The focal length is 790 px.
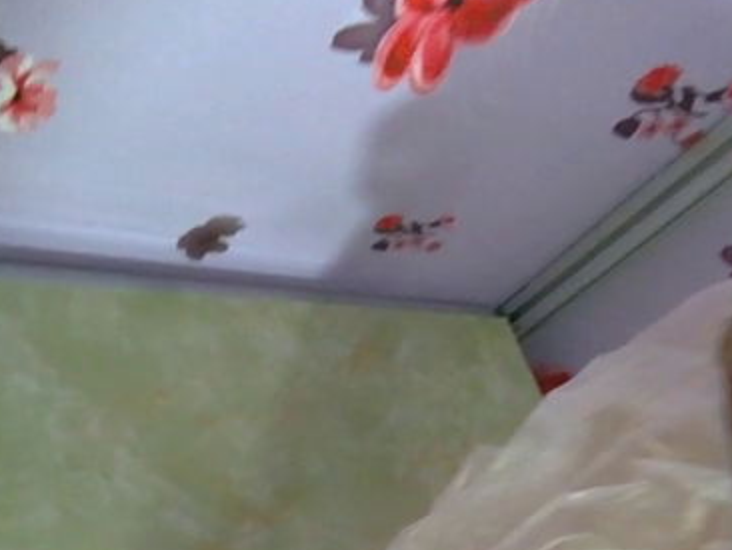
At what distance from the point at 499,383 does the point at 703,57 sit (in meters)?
0.272

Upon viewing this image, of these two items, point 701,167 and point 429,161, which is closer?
point 429,161

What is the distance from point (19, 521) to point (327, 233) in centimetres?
24.8

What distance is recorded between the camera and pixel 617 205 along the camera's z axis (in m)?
0.605

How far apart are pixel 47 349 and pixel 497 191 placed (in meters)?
0.294

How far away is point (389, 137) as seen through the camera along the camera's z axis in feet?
1.499

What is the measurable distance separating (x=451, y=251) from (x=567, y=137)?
12.2cm

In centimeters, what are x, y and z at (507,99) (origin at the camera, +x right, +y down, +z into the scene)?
(8.2, -10.1, 46.0)

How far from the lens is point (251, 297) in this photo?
0.502 metres

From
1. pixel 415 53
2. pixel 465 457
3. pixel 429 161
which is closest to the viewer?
pixel 415 53

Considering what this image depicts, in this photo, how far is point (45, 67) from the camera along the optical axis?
0.352 metres

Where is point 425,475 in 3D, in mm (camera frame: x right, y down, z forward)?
(38, 129, 496)

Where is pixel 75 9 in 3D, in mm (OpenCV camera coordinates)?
(-112, -103, 335)

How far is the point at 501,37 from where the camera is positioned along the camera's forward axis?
41.9 centimetres

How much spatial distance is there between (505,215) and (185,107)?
255mm

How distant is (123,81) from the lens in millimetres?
371

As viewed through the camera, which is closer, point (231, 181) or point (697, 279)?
point (231, 181)

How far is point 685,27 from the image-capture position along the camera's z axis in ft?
1.495

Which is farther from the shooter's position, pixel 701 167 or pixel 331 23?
pixel 701 167

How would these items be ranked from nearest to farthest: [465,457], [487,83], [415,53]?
[415,53] → [487,83] → [465,457]

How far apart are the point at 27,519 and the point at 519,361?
1.295ft

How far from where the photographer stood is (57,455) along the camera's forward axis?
371mm

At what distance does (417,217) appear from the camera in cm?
53.2
